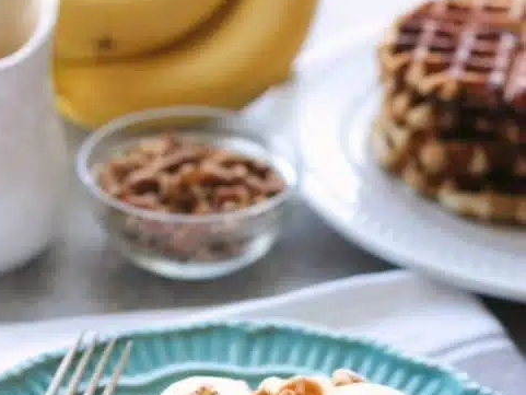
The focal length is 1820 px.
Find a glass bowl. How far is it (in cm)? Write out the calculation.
Position in the image: (190, 231)
Edge pixels: (79, 174), (287, 213)
Span in the image = √((287 − 79)² + (213 − 174)²) = 212 px
Physical span ≈ 8.5 cm
Depth = focal length × physical span / span in the image = 1820 × 8.5 / 212 = 73.0 cm
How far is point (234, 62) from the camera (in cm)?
82.2
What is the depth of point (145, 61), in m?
0.821
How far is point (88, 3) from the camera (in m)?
0.784
